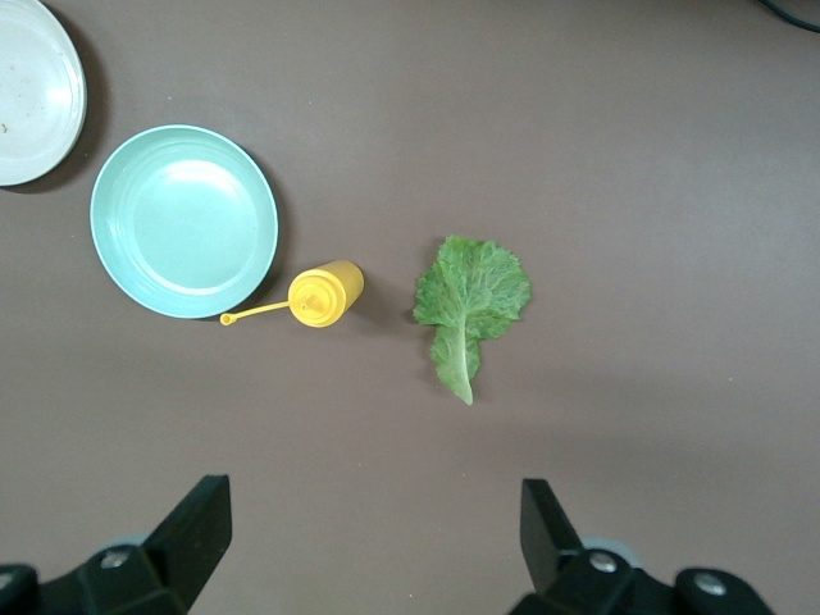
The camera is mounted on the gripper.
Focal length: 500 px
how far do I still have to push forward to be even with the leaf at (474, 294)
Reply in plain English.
The axial distance from the jaws to the leaf at (474, 294) is 361 mm.

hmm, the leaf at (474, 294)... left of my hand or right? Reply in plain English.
To grasp the leaf at (474, 294), the jaws have to slide right.

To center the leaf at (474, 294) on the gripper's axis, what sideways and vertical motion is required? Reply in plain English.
In the gripper frame, pointing the fingers straight at the leaf at (474, 294) calls for a shift of 78 mm to the right and 35 mm up.

